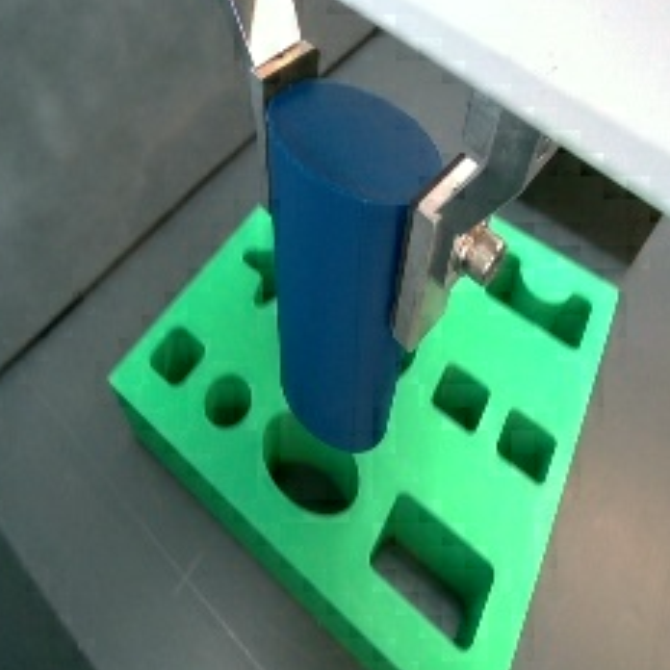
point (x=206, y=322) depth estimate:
27.3 cm.
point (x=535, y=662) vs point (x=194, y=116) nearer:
Point (x=535, y=662).
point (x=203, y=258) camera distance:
36.4 cm.
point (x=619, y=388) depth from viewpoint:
32.8 cm.
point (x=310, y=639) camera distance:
24.2 cm.
